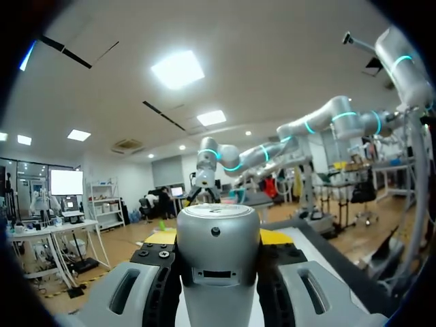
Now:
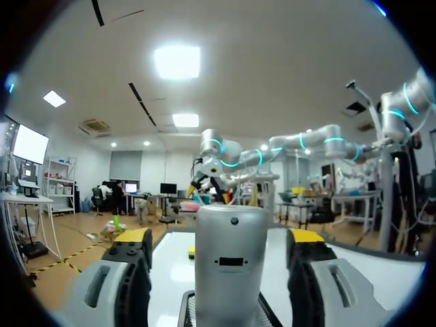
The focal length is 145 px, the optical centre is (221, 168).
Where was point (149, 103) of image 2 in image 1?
[170, 113]
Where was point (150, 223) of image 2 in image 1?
hidden
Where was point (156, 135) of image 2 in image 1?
[188, 138]
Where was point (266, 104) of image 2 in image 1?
[284, 82]
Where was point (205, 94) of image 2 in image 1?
[219, 89]
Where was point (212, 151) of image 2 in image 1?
[204, 163]
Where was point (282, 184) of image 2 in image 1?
[324, 160]
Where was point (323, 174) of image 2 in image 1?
[363, 143]
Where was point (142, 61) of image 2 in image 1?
[145, 80]
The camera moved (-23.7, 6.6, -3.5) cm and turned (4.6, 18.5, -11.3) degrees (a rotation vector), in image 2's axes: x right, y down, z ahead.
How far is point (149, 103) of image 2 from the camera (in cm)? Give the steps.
Match in image 1: (170, 113)
Lens distortion: too large to triangulate
Depth by eye ≈ 245.1 cm
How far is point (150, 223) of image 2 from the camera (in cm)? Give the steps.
Match in image 1: hidden, so can't triangulate
Depth by eye ≈ 323.6 cm
